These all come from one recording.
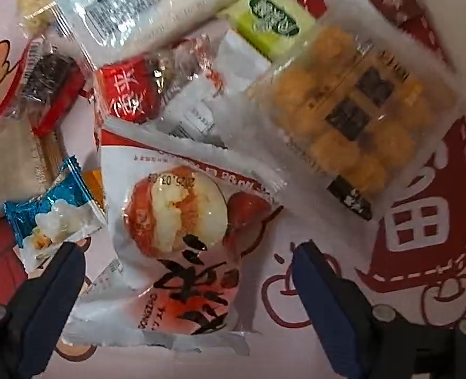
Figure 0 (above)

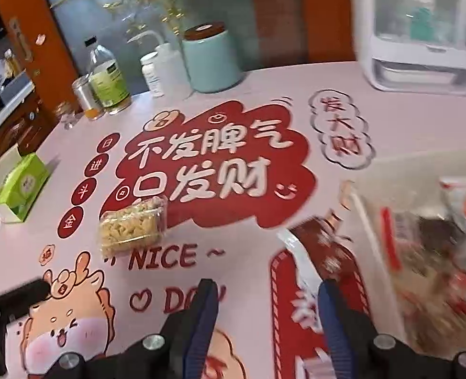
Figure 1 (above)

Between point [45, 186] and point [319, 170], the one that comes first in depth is point [319, 170].
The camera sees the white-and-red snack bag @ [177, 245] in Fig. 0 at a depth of 12.2 centimeters.
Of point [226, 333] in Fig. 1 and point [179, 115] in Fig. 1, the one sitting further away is point [179, 115] in Fig. 1.
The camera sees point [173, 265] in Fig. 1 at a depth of 32.6 centimeters.
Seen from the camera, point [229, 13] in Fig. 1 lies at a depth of 59.0 centimeters.
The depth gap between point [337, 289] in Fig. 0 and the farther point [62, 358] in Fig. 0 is 9.1 centimeters.
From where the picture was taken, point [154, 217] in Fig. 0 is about 12.3 centimeters away.
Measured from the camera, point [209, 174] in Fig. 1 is 41.7 centimeters away.
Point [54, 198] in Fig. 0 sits 16.7 centimeters from the camera.
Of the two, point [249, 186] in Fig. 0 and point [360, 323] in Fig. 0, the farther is point [249, 186] in Fig. 0.
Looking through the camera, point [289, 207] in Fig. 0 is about 14.8 centimeters away.
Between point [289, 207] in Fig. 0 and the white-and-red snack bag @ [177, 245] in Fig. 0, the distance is 5.5 centimeters.
